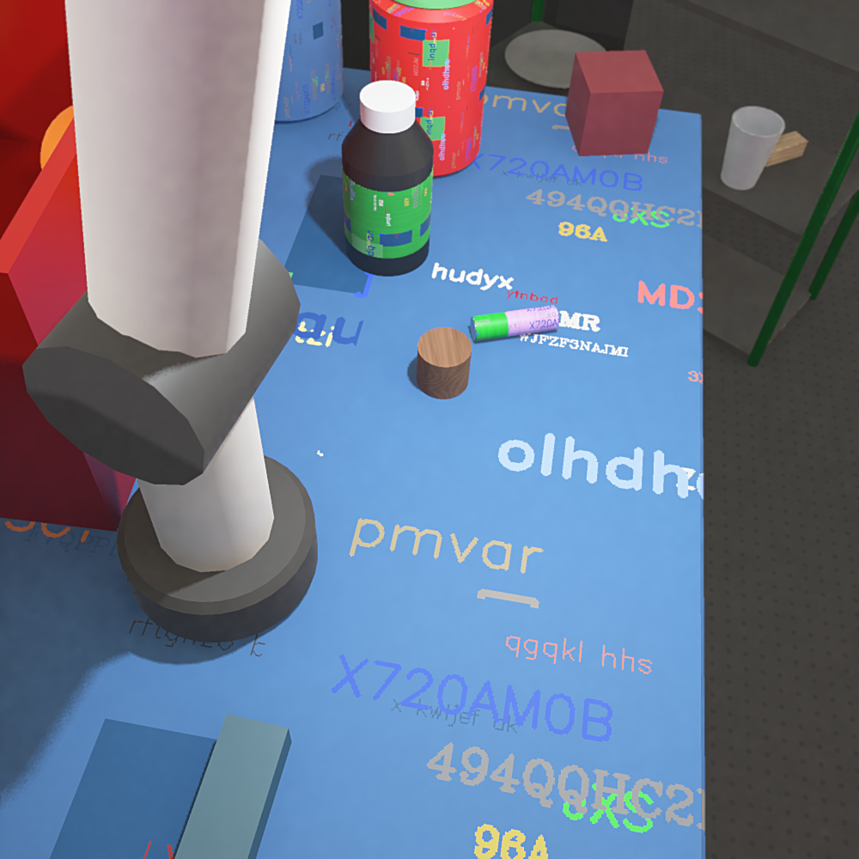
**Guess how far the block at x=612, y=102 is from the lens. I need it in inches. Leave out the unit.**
25.0

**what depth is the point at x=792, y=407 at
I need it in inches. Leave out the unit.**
65.2

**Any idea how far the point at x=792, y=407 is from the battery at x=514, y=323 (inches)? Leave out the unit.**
49.3

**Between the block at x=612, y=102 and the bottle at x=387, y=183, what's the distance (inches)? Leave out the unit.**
7.8

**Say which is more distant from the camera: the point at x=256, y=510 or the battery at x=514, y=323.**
battery at x=514, y=323

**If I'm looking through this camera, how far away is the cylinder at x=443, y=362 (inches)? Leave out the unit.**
20.0

